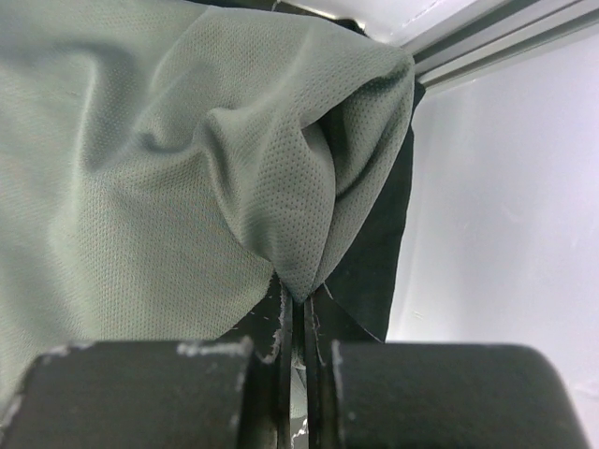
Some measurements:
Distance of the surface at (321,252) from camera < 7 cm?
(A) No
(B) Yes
(A)
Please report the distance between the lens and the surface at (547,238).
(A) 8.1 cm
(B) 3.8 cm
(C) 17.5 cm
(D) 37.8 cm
(C)
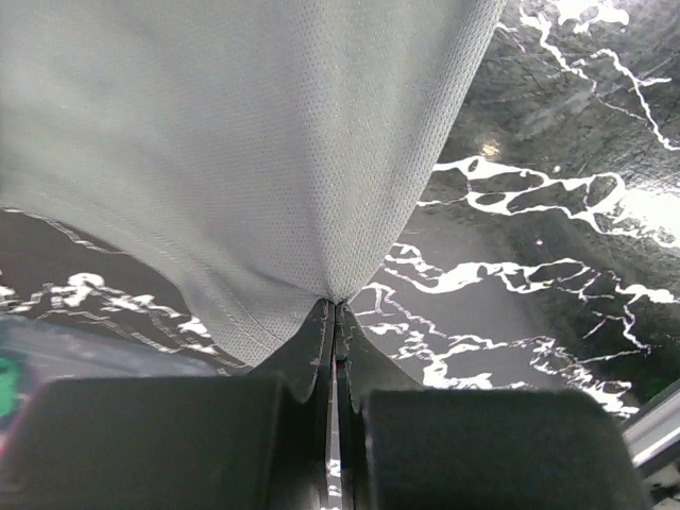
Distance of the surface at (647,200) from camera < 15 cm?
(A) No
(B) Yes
(A)
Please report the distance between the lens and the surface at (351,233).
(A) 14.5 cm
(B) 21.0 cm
(A)
